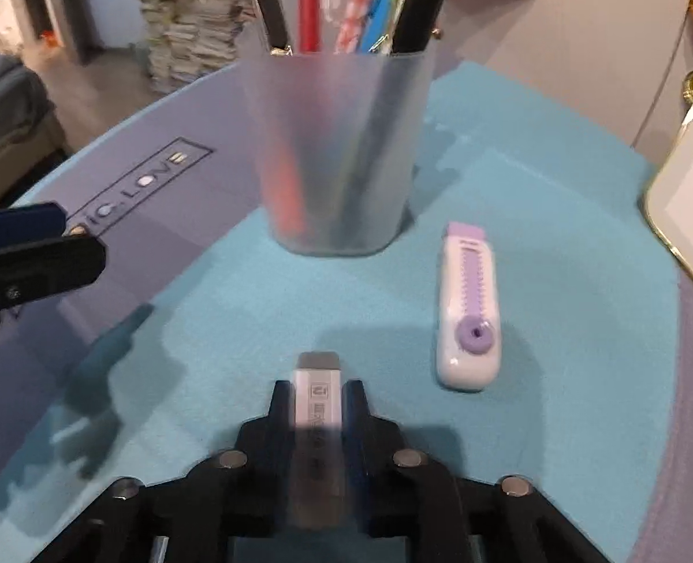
Query: the spot at pixel (339, 462) further from lens than the spot at pixel (100, 108)
Result: No.
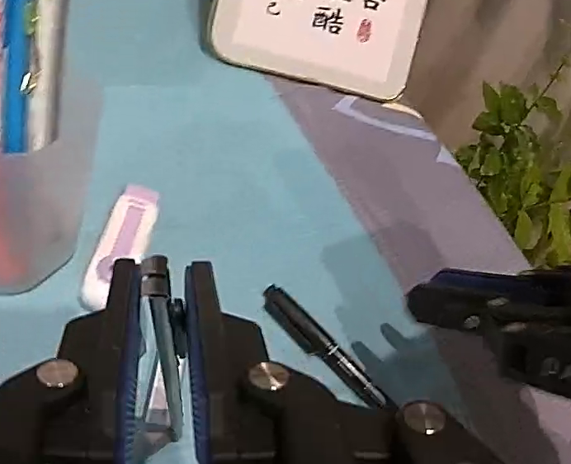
Query: the spot at pixel (80, 63) further from lens than the spot at pixel (34, 6)
Result: Yes.
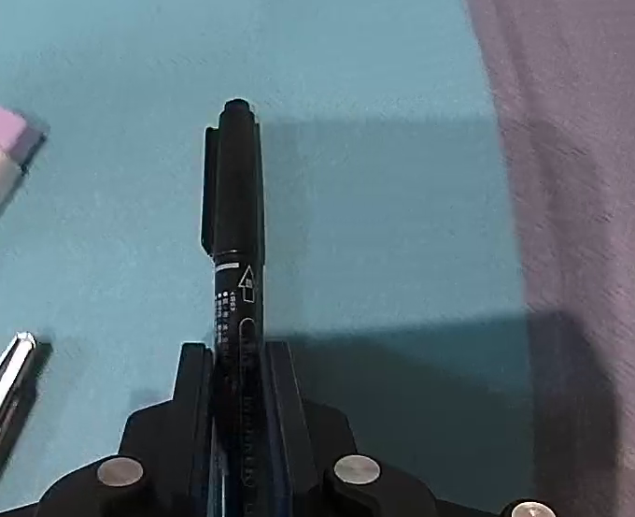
Query: the spot at pixel (616, 322) further from lens than the spot at pixel (416, 89)
Result: No.
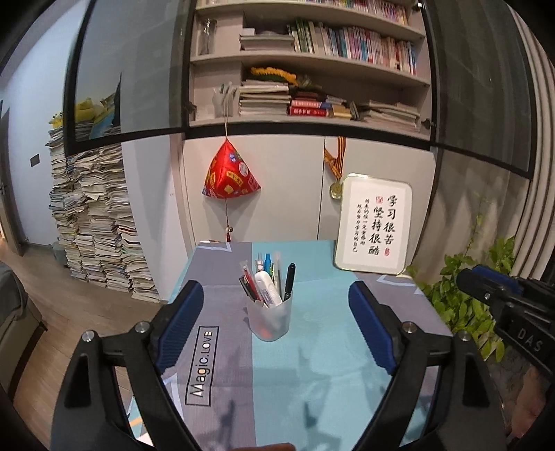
Query: the spot at pixel (167, 347) further from lens than the spot at pixel (173, 180)
Result: No.
